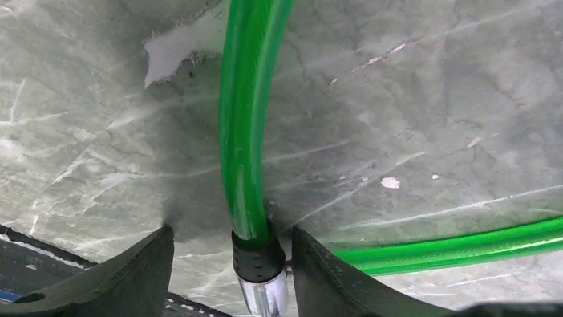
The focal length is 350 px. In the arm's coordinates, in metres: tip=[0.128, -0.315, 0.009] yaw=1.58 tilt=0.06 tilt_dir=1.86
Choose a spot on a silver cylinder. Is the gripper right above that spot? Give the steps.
Silver cylinder: at (266, 295)
Going straight down, the gripper lands at: (231, 233)
Offset right in the picture ≈ 0.014 m
Offset up in the picture ≈ -0.014 m
Picture right, in the arm's axes = (cos(yaw), sin(yaw)) = (cos(1.58), sin(1.58)) = (-0.009, 1.000)
Picture up, in the arm's axes = (-sin(yaw), cos(yaw)) = (-1.000, -0.009)
Move = offset right × picture right + offset up × picture up = 0.014 × (-0.009, 1.000) + (-0.014) × (-1.000, -0.009) = (0.014, 0.014) m
Goal = tip + move = (0.128, -0.315) + (0.014, 0.014) = (0.142, -0.301) m
Length of the move = √(0.014² + 0.014²) = 0.01980 m
Lined up (within 0.02 m)? 0.01980 < 0.02, so yes
